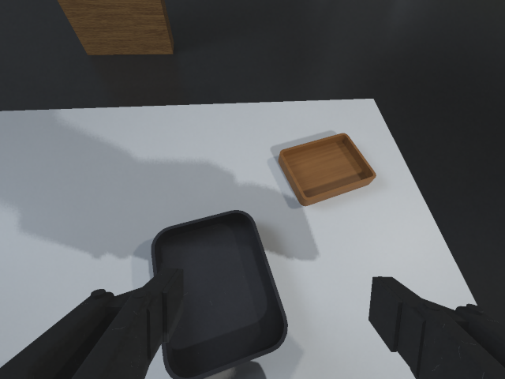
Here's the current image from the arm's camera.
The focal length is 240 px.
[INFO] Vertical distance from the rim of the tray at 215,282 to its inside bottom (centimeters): 1.3
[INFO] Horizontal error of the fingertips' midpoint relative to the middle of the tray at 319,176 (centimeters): 11.3
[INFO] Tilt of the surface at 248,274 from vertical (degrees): 90
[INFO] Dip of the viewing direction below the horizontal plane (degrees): 61
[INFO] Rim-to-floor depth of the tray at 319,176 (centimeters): 0.8
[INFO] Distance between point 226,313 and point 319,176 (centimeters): 12.2
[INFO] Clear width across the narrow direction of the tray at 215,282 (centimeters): 6.4
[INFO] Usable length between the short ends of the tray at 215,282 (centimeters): 8.1
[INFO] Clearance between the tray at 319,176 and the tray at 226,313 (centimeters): 4.2
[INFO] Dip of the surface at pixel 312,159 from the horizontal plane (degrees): 0
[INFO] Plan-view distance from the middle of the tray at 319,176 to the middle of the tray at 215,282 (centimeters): 12.3
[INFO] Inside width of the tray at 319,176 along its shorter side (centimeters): 4.5
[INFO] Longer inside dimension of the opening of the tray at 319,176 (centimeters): 6.1
